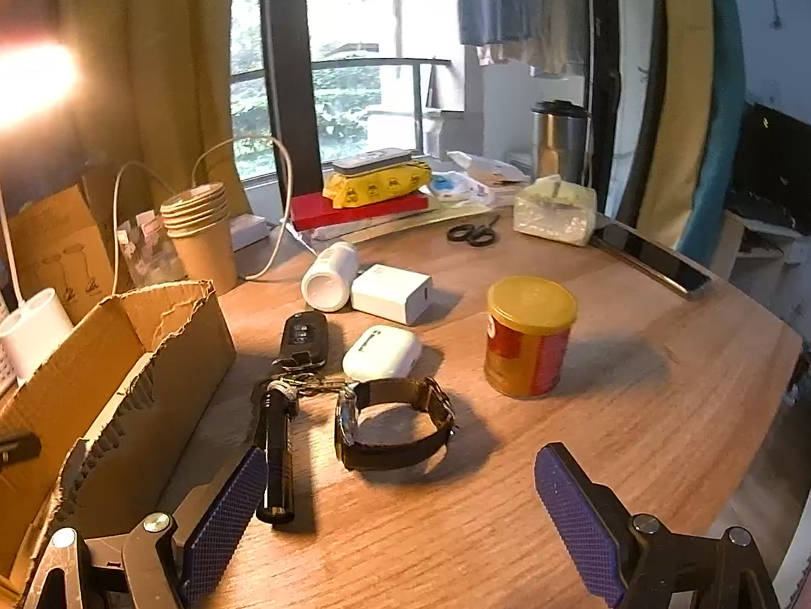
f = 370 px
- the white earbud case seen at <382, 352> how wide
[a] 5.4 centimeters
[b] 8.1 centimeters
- [a] 5.4 centimeters
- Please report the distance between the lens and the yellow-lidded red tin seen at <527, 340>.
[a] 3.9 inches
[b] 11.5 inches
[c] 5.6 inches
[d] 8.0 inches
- [d] 8.0 inches
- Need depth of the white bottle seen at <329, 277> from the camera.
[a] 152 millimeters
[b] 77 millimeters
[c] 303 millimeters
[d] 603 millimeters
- [c] 303 millimeters
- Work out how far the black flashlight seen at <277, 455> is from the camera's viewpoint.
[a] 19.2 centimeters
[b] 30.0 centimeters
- [a] 19.2 centimeters
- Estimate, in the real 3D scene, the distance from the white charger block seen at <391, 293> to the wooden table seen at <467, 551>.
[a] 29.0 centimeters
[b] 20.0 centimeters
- [b] 20.0 centimeters
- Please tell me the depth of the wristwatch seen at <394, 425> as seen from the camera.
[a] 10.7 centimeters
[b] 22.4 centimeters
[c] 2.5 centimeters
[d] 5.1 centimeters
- [b] 22.4 centimeters
